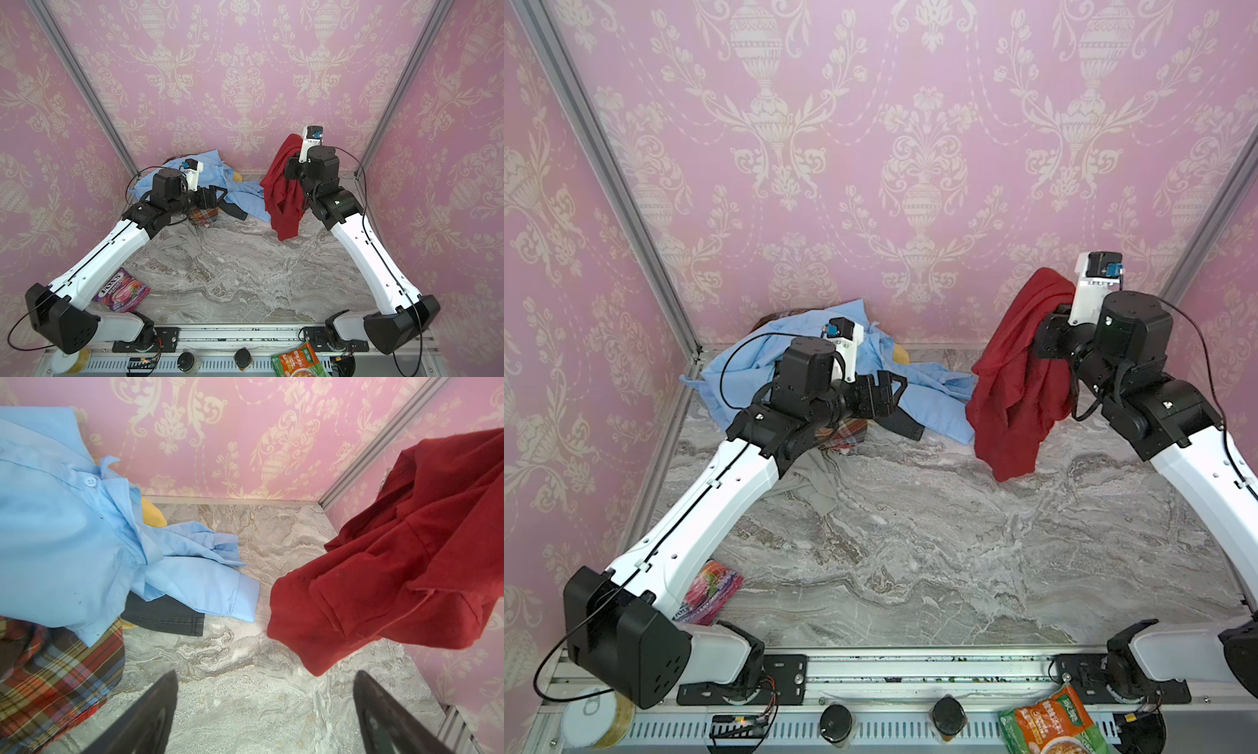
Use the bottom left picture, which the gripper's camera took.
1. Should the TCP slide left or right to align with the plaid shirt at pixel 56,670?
left
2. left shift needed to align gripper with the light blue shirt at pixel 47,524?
yep
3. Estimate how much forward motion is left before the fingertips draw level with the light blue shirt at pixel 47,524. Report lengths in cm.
14.2
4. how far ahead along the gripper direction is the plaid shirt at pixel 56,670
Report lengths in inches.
4.1
